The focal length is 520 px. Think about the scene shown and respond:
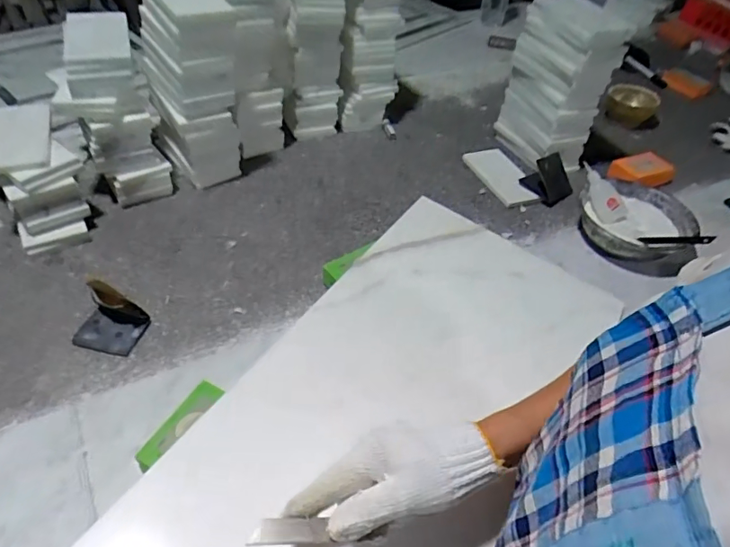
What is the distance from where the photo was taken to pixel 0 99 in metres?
0.926

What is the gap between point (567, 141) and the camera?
2.984 ft

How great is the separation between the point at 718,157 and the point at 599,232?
0.576 metres

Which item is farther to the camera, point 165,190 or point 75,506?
point 165,190

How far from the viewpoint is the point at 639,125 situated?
1.125 m

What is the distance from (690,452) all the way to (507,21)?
5.578ft

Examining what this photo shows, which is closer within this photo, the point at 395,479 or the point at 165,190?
the point at 395,479

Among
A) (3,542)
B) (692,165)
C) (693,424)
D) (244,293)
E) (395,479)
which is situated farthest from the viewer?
(692,165)

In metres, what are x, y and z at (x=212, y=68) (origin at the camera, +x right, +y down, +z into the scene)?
(-0.210, -0.282, 0.712)

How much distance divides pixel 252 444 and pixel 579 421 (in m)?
0.302

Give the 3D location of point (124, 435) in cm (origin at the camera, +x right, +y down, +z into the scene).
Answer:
(-23.2, 15.6, 49.8)

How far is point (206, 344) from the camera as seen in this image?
58.9cm

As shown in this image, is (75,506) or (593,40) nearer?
(75,506)

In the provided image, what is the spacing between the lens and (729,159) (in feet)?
3.601

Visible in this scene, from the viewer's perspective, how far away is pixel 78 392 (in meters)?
0.533

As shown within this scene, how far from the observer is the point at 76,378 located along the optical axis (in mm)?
548

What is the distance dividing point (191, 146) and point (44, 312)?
0.301m

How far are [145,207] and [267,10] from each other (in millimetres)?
352

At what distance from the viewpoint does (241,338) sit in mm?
594

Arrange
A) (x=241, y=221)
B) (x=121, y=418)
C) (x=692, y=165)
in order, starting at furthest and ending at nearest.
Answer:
(x=692, y=165)
(x=241, y=221)
(x=121, y=418)

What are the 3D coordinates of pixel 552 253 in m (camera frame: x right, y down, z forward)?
(0.277, -0.030, 0.763)

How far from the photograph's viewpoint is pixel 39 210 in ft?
2.172

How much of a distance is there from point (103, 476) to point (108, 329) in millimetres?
184
